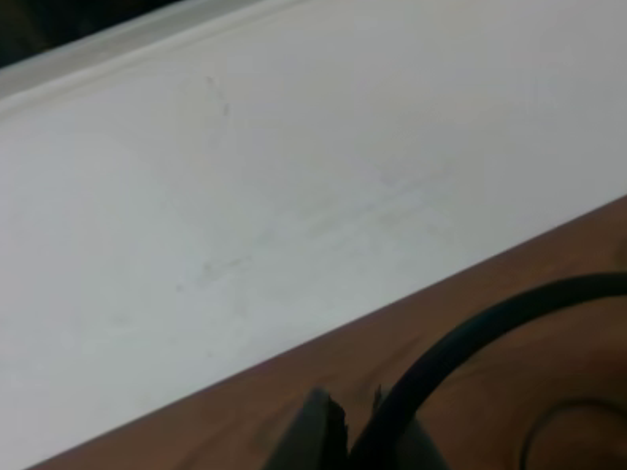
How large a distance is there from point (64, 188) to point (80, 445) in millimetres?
316

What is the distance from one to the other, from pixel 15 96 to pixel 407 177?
35.3 cm

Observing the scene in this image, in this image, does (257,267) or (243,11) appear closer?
(243,11)

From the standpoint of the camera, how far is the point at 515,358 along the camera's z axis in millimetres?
501

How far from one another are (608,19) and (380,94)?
10.06 inches

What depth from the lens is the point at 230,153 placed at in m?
0.476

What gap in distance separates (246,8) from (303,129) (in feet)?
0.370

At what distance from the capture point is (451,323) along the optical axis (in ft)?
1.845

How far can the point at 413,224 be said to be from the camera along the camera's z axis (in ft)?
1.859

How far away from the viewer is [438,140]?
52.2 cm

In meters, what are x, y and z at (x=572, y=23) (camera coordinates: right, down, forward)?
(0.259, -0.212, 0.493)

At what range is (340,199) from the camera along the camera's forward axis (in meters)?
0.527

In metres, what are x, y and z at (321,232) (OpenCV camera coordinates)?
(0.010, -0.002, 0.541)

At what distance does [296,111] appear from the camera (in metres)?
0.471

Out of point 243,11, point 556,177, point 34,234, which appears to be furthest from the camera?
point 556,177

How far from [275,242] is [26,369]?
278 millimetres

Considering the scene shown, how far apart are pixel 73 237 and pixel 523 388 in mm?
436

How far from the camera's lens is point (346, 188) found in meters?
0.523

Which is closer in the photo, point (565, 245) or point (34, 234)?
point (34, 234)

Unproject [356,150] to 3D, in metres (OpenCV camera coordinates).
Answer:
(0.043, -0.083, 0.504)

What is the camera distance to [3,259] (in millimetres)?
476

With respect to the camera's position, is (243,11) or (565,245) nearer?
(243,11)

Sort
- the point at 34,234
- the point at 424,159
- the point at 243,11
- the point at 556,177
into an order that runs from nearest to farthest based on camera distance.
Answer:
the point at 243,11
the point at 34,234
the point at 424,159
the point at 556,177
